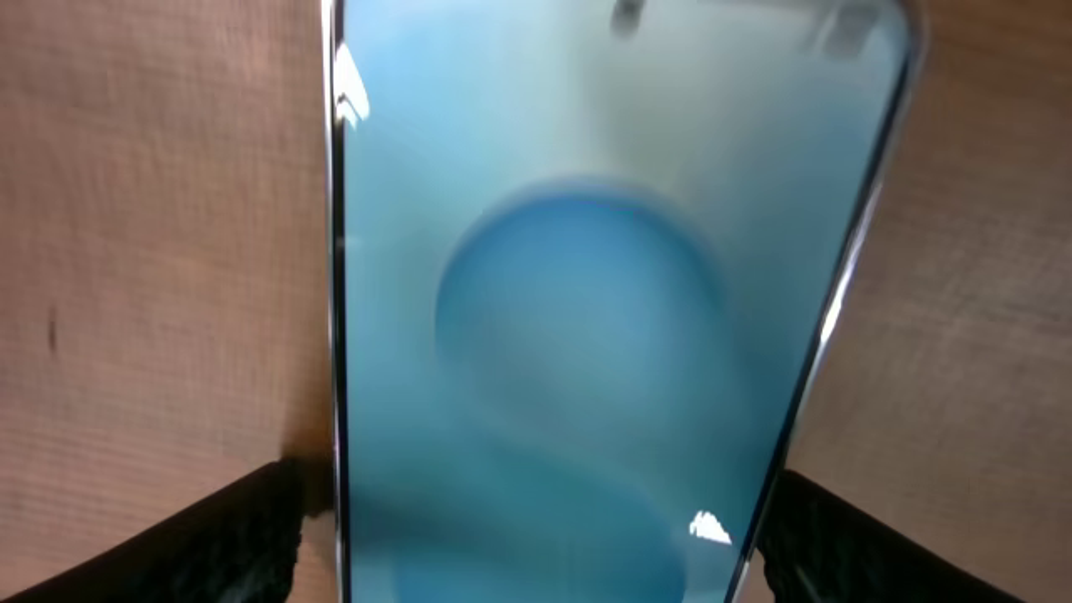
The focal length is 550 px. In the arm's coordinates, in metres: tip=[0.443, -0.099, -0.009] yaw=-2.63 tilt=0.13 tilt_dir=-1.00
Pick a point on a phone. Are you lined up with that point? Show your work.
Phone: at (605, 156)
Spot straight below the gripper: (531, 496)
Gap right in the picture ≈ 0.009 m
Gap up in the picture ≈ 0.058 m
Picture right, in the arm's axes = (cos(yaw), sin(yaw)) = (cos(-2.63), sin(-2.63)) = (-0.872, -0.490)
Picture up, in the arm's axes = (-sin(yaw), cos(yaw)) = (0.490, -0.872)
Move = gap right × picture right + gap up × picture up = 0.009 × (-0.872, -0.490) + 0.058 × (0.490, -0.872) = (0.021, -0.055) m
Goal = tip + move = (0.443, -0.099) + (0.021, -0.055) = (0.464, -0.154) m
Length of the move = √(0.021² + (-0.055)²) = 0.059 m
Lined up (within 0.02 m)? 0.059 ≥ 0.02, so no
